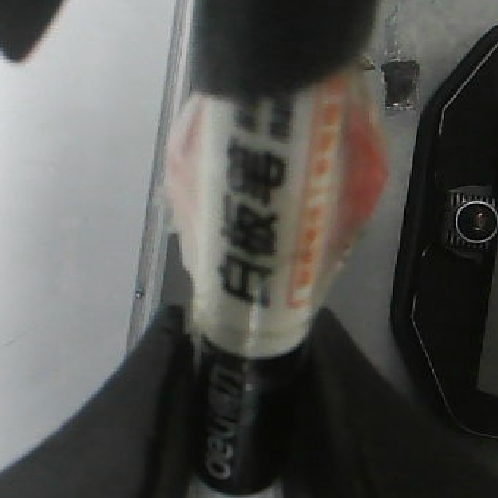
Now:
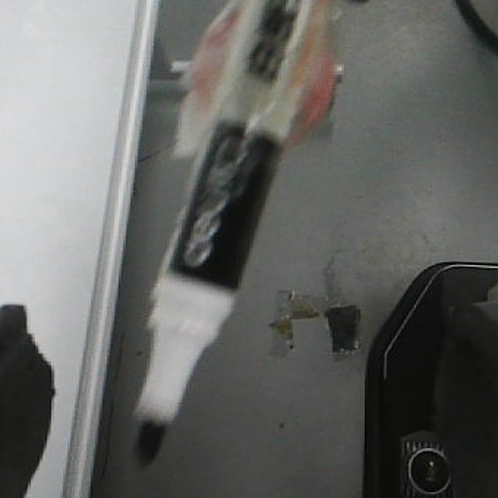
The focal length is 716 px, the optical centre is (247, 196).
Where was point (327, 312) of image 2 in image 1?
[384, 66]
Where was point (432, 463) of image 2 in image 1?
[481, 215]
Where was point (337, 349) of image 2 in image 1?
[390, 104]
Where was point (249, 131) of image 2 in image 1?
moved
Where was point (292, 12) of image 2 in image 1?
moved
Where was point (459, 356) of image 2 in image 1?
on the gripper
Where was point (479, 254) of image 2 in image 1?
out of view
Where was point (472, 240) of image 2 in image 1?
out of view
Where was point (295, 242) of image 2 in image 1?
out of view
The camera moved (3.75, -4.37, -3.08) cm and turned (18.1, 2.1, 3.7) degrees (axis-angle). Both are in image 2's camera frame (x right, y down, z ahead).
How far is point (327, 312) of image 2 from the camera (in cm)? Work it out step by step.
In image 1: (384, 66)
Lens distortion: small
Without the rotation = (384, 66) rotated by (-18.1, -2.1, -3.7) degrees = (354, 287)
Disparity in x = 354 - 327 = 27 px
Pixels from centre = 354 - 247 = 107 px
Depth = (focal length * move right - pixels from centre * move ahead) / disparity = (716 * 3.75 - 107 * (-3.08)) / 27 = (2685 - (-329.56)) / 27 = 3014.56 / 27 = 111.7 cm
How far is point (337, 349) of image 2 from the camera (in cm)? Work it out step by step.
In image 1: (390, 104)
Lens distortion: small
Without the rotation = (390, 104) rotated by (-18.1, -2.1, -3.7) degrees = (365, 324)
Disparity in x = 365 - 337 = 28 px
Pixels from centre = 365 - 247 = 118 px
Depth = (focal length * move right - pixels from centre * move ahead) / disparity = (716 * 3.75 - 118 * (-3.08)) / 28 = (2685 - (-363.44)) / 28 = 3048.44 / 28 = 108.9 cm
